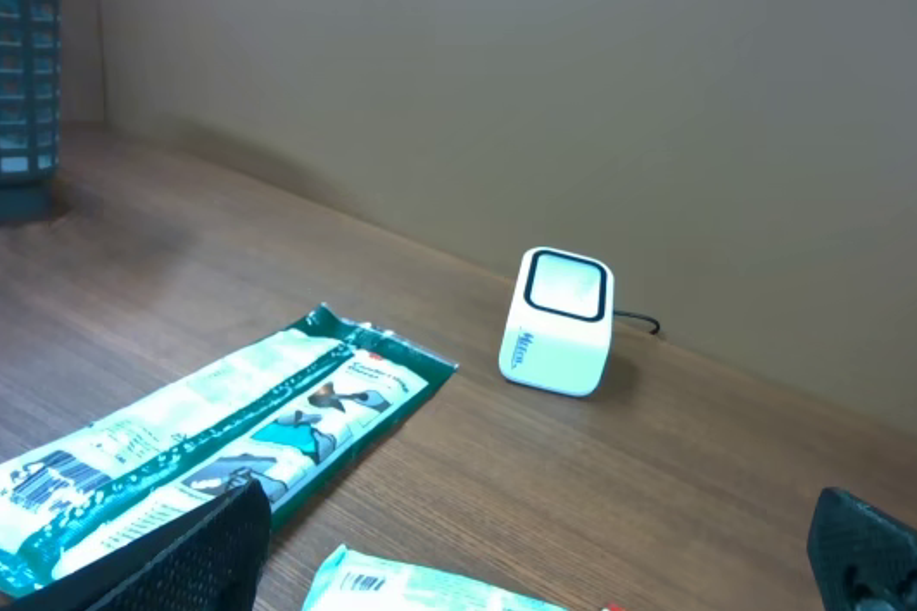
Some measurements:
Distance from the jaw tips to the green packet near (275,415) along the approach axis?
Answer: Around 21.9 cm
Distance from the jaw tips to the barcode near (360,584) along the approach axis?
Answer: Around 10.8 cm
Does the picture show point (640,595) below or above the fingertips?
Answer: Below
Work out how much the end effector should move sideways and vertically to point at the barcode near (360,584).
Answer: 8.3 cm to the left / 15.0 cm down
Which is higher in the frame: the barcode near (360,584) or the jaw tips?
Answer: The jaw tips
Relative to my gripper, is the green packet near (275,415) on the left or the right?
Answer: Left
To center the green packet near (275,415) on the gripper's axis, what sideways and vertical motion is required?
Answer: 16.8 cm to the left / 13.5 cm down
